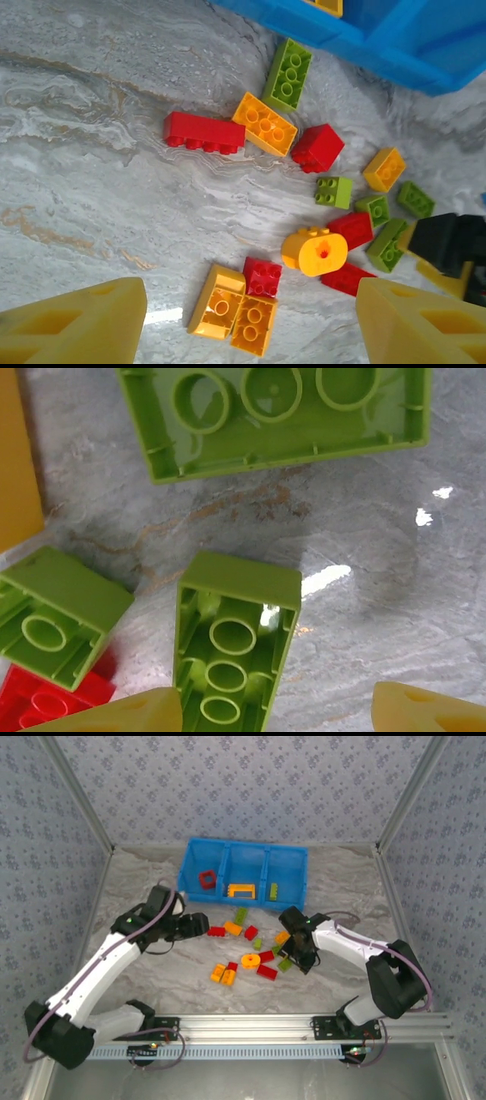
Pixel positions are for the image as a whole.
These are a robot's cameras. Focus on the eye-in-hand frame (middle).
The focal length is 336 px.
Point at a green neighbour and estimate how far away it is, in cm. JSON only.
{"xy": [57, 612], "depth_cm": 9.6}
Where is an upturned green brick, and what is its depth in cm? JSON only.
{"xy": [233, 660], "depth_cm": 9.7}
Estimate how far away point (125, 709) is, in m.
0.076
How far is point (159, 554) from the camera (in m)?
0.107
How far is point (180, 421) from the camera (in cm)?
7.4
